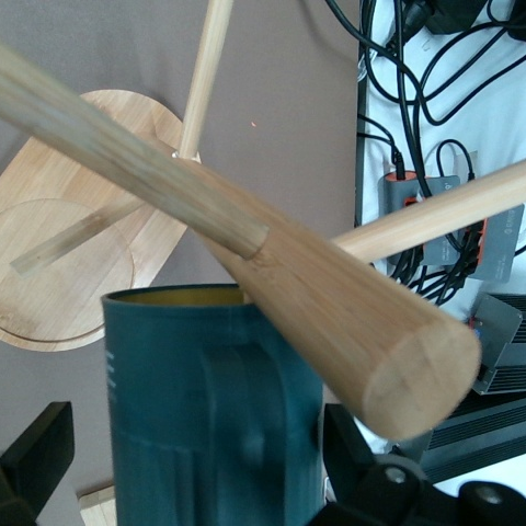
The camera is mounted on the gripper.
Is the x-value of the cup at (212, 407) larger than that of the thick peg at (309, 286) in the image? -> no
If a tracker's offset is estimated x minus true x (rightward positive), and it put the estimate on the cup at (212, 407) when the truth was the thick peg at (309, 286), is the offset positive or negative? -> negative
